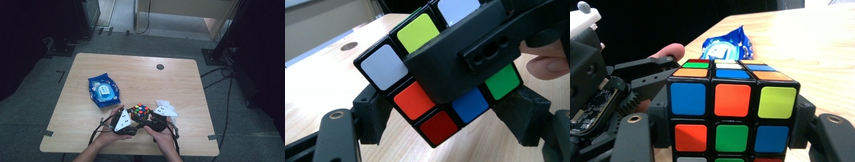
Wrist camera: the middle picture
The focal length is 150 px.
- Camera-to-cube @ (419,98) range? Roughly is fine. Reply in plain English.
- The camera sees the cube @ (419,98) at a depth of 3 inches.
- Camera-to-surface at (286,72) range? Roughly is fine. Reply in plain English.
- The camera sees the surface at (286,72) at a depth of 14 inches.
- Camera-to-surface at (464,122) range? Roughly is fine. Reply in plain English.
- The camera sees the surface at (464,122) at a depth of 3 inches.
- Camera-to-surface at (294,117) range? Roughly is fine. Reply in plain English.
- The camera sees the surface at (294,117) at a depth of 9 inches.
